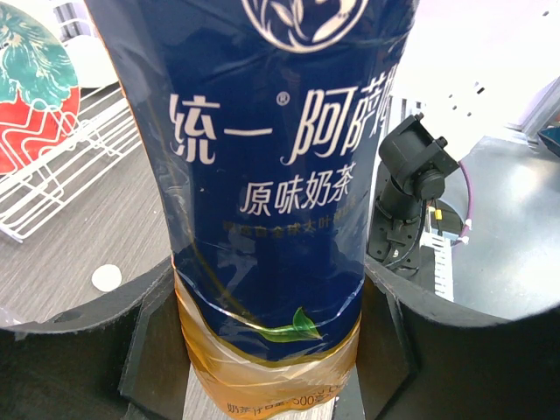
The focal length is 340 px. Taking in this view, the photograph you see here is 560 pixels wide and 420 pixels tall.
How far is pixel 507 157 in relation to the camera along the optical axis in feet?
2.06

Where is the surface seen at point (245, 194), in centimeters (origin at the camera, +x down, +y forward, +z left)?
(-0.3, 6.8, 0.7)

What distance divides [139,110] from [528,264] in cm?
57.4

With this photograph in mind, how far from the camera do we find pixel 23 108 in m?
0.47

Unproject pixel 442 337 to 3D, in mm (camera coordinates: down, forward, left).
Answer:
(22, 60, -28)

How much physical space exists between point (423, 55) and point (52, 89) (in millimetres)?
625

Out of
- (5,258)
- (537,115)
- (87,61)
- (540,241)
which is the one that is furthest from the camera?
(537,115)

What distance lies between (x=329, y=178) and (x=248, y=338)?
5.1 centimetres

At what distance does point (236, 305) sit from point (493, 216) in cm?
56.6

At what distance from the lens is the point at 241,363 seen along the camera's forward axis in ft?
0.32

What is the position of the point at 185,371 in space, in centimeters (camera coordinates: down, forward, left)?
(5.2, 11.1, 3.1)

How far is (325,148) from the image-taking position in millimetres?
64

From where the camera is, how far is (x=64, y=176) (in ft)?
1.65

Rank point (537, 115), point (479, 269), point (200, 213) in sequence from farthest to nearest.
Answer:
point (537, 115)
point (479, 269)
point (200, 213)

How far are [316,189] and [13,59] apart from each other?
55.3 cm

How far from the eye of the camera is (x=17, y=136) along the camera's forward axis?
46.0cm

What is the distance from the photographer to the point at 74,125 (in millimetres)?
536

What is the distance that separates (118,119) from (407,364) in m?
0.63

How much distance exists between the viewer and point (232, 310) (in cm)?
8.9

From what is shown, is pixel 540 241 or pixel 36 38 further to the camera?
pixel 540 241

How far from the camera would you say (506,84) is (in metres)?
0.35

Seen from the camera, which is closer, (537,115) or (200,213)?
(200,213)

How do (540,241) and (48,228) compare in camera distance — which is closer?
(48,228)
